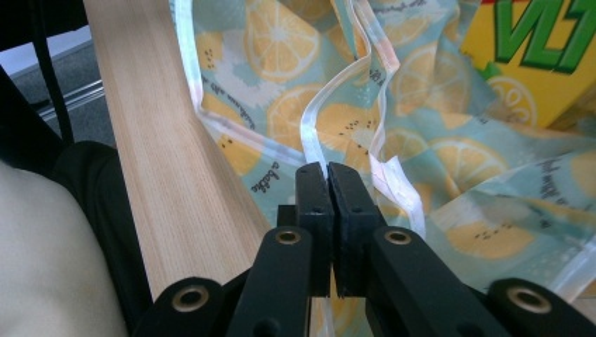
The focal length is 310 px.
I'd like the distance from the camera to the spot at <364, 141>.
[a] 0.336 m [b] 0.169 m [c] 0.085 m
-> [b]
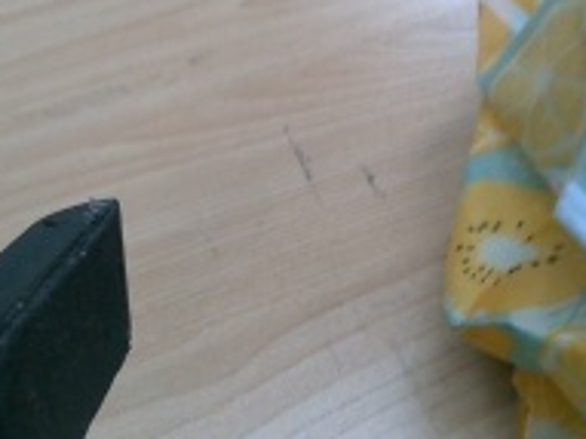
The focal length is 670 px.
I'd like the distance from the camera to the spot at <207, 133>.
[a] 0.568 m [b] 0.270 m [c] 0.128 m
-> [b]
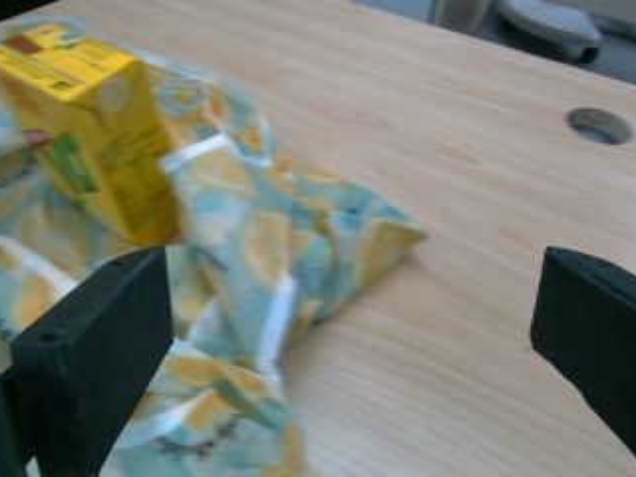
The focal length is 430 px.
I'd like the distance from the camera to the spot at <420, 322>.
[a] 0.226 m [b] 0.125 m
-> [a]
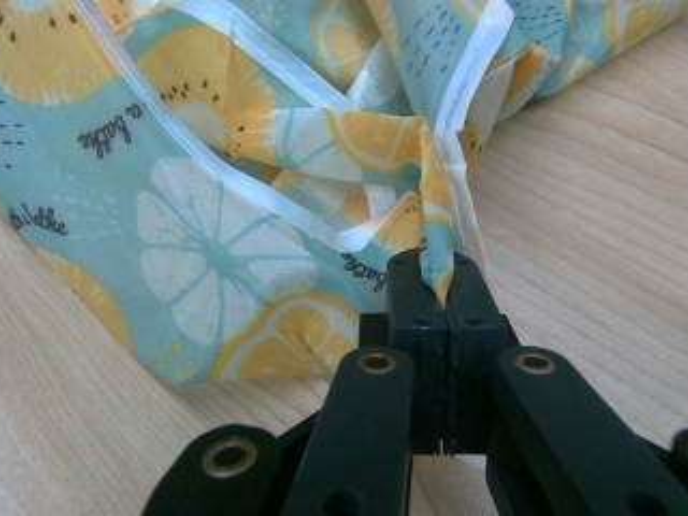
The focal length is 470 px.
I'd like the distance from the camera to the spot at <491, 213>.
[a] 0.133 m [b] 0.198 m
-> [a]
